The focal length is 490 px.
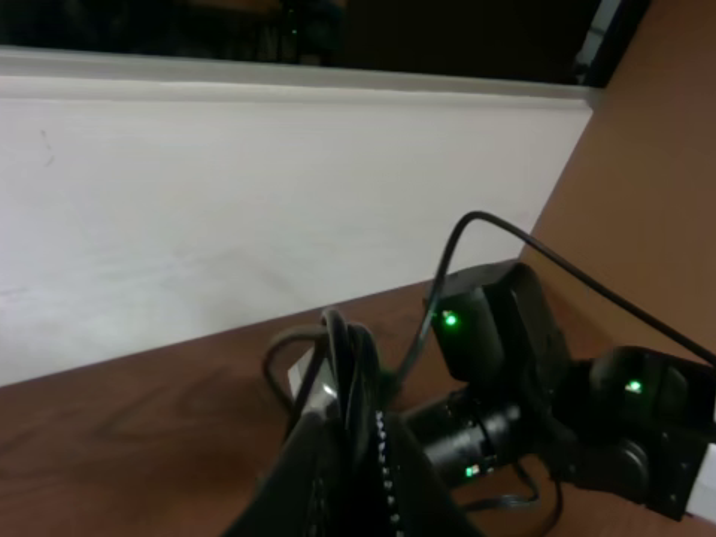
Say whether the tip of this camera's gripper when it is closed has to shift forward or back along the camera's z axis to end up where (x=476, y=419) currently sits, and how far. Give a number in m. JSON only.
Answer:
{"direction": "forward", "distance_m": 0.210}

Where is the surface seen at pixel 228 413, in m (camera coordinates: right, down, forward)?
(-0.166, 0.187, 0.622)

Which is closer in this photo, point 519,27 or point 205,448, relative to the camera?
point 205,448

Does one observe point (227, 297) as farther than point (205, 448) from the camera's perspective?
Yes

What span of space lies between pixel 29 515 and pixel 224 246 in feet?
1.15

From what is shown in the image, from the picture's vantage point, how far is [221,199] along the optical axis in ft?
1.91

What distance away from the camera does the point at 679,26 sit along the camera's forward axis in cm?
79.0

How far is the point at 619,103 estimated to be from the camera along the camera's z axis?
88.5 cm

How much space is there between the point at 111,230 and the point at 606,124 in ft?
2.83

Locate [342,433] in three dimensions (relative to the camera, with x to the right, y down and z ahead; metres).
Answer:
(-0.003, 0.030, 0.088)

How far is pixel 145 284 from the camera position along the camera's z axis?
1.954ft

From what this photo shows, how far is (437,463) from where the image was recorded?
0.979ft

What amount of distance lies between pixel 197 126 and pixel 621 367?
44.7 centimetres

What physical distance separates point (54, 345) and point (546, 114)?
83.1cm

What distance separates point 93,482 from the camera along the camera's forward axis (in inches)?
20.28

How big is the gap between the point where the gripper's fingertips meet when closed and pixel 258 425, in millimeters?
567

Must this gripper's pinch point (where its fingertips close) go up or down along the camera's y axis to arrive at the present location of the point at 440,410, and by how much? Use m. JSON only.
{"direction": "down", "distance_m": 0.059}

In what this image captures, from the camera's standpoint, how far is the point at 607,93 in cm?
90.0

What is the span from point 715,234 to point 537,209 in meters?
0.33

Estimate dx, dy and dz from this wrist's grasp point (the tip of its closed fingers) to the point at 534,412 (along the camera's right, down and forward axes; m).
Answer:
(0.108, 0.053, 0.196)

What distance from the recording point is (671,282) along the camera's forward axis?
0.86m

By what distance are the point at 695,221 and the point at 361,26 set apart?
637mm

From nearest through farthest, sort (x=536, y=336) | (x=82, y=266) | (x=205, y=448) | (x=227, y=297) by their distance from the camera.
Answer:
1. (x=536, y=336)
2. (x=82, y=266)
3. (x=205, y=448)
4. (x=227, y=297)

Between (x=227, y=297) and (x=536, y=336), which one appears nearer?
(x=536, y=336)

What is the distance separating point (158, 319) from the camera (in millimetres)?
643

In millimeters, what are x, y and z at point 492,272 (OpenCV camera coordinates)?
(87, 2, 314)

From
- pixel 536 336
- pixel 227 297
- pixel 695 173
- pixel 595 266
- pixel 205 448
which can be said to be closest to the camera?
pixel 536 336
